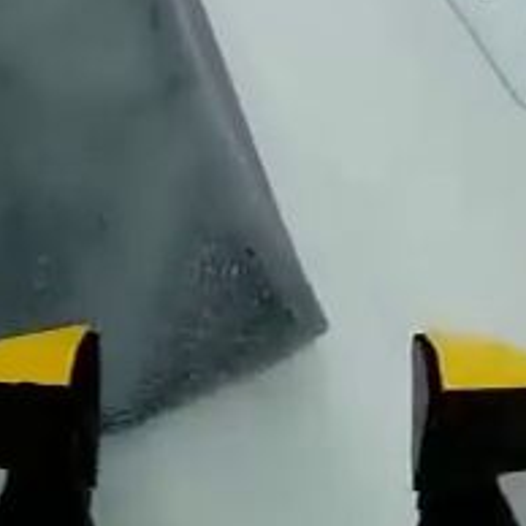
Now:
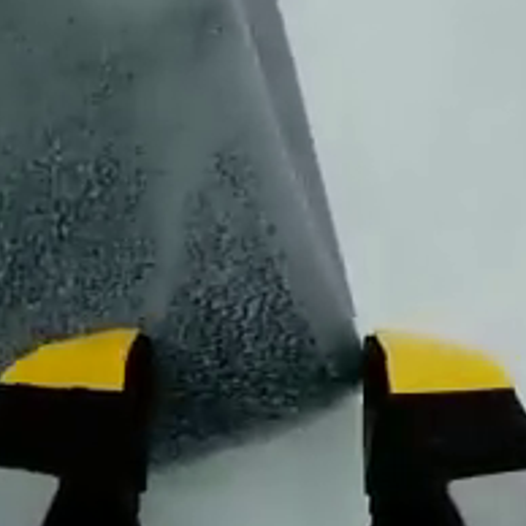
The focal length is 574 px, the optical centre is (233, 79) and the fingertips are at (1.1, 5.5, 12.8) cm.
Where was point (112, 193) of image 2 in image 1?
[103, 237]
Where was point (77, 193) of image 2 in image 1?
[73, 239]
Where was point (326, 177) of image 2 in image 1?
[279, 202]
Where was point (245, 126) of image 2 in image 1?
[210, 165]
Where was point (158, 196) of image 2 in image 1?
[144, 236]
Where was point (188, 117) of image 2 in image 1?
[165, 171]
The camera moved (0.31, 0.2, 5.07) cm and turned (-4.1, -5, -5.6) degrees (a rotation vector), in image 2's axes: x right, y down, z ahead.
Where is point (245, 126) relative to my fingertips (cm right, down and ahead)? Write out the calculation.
In image 1: (210, 165)
Lens distortion: small
Without the rotation = (210, 165) rotated by (4.1, 5, 5.6) degrees = (254, 123)
Parallax in x = 254 - 245 = 9 px, too small to triangulate
Depth by eye ~ 14.6 cm
Right of the camera = (x - centre x) * depth / focal length = (245 - 233) * 14.6 / 574 = 0.3 cm
Down from the camera = (y - centre y) * depth / focal length = (126 - 79) * 14.6 / 574 = 1.2 cm
From the fingertips = (right, down, depth) - fingertips = (0.3, 1.2, 14.6) - (1.1, 5.5, 12.8) = (-0.8, -4.3, 1.8) cm
If I closed now, would that point be between the fingertips? no
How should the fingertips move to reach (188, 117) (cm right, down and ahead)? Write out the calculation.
In image 1: (165, 171)
Lens distortion: small
Without the rotation = (165, 171) rotated by (4.1, 5, 5.6) degrees = (209, 124)
Parallax in x = 209 - 188 = 21 px
Pixels from centre = 209 - 233 = -24 px
Depth = (focal length * move right - pixels from centre * move ahead) / parallax = (574 * 0.31 - (-24) * 5.07) / 21 = (177.94 - (-121.68)) / 21 = 299.62 / 21 = 14.3 cm
Right of the camera = (x - centre x) * depth / focal length = (188 - 233) * 14.3 / 574 = -1.1 cm
Down from the camera = (y - centre y) * depth / focal length = (117 - 79) * 14.3 / 574 = 0.9 cm
From the fingertips = (right, down, depth) - fingertips = (-1.1, 0.9, 14.3) - (1.1, 5.5, 12.8) = (-2.2, -4.6, 1.5) cm
If I closed now, would that point be between the fingertips? no
